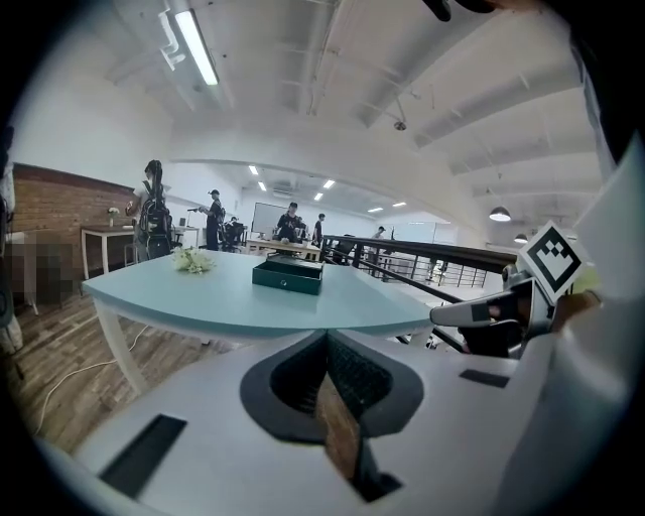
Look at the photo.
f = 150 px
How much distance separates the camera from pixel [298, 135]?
Approximately 244.8 cm
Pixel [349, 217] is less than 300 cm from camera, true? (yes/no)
No
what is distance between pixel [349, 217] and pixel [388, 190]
Approximately 290.6 cm
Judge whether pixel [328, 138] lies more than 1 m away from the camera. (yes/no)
Yes
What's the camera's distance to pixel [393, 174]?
Approximately 293.4 cm
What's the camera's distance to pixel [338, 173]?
Approximately 271.0 cm
